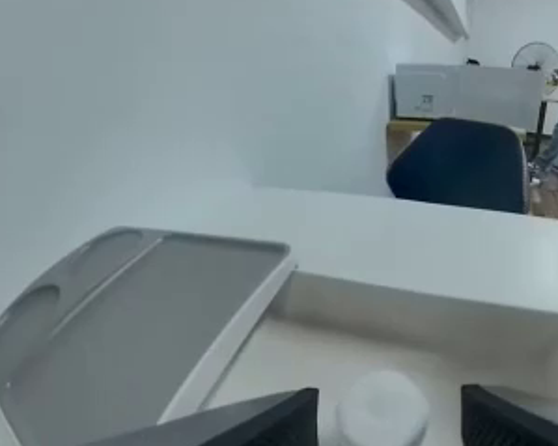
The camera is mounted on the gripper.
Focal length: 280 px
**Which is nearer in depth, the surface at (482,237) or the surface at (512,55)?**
the surface at (482,237)

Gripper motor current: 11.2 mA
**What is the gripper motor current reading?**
The gripper motor current reads 11.2 mA.

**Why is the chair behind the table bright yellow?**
The chair isn't yellow; its back is dark blue.

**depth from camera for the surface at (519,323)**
4.9 inches

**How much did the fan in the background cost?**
I can't tell what the fan cost from a photo.

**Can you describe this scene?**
A gripper is over a white compartment with a pale round object between its jaws, next to a grey tray-like panel, with a chair and a fan in the background.

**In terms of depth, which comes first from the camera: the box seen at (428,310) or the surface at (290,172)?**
the box seen at (428,310)

